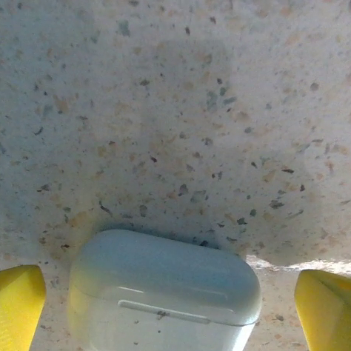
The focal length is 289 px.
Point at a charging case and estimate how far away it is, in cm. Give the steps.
Location: (165, 275)
Edge pixels: (69, 292), (260, 292)
Apparent size = 260 - 69 = 191 px
Real size ~ 5.8 cm
Distance from the camera = focal length * real size / apparent size = 289 * 5.8 / 191 = 8.8 cm
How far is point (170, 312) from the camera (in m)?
0.081
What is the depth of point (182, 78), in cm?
8.1
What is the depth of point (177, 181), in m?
0.091
